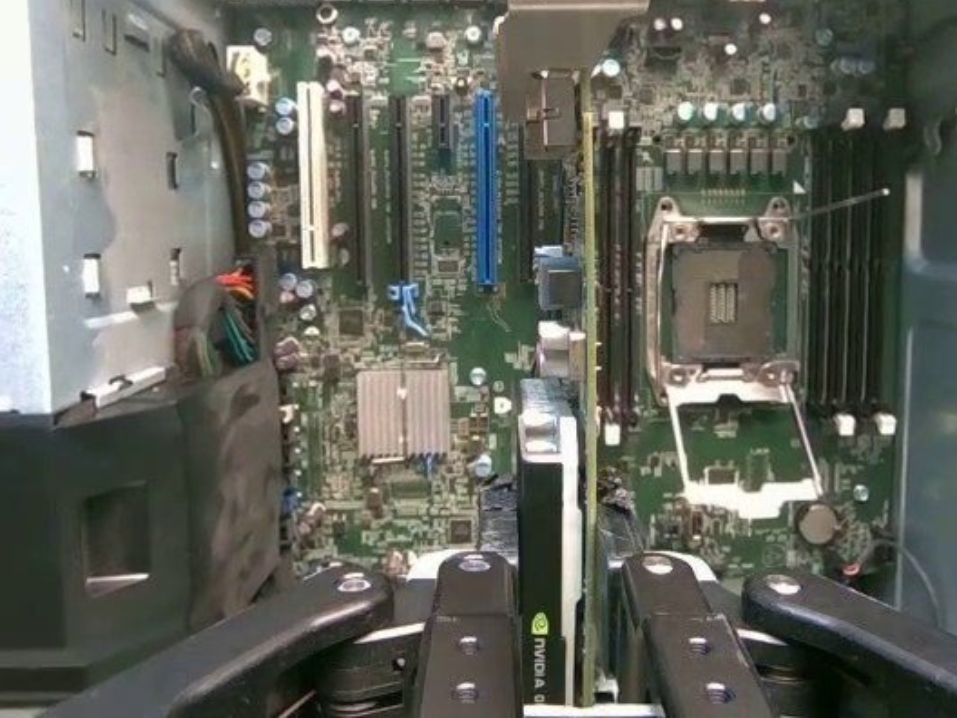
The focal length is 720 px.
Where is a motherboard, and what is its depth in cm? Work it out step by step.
Position in the image: (405, 214)
Edge pixels: (275, 311), (892, 261)
Span in the image = √((892 − 275)² + (311 − 261)²) = 619 px
Real span ≈ 30.3 cm
Distance from the camera = focal length × real span / span in the image = 720 × 30.3 / 619 = 35.2 cm
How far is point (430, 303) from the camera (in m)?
0.35
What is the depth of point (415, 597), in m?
0.10
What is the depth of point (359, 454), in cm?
34.5
